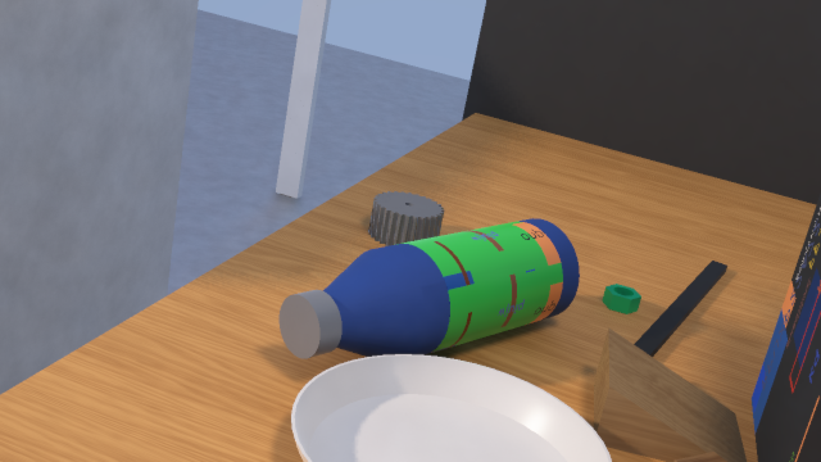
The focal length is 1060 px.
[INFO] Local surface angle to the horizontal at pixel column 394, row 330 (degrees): 89
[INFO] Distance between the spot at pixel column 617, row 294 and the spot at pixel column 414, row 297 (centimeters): 18.6
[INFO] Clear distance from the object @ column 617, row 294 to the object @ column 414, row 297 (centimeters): 5.5
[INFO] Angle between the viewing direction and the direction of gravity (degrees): 69
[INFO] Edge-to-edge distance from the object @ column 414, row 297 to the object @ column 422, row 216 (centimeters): 6.3
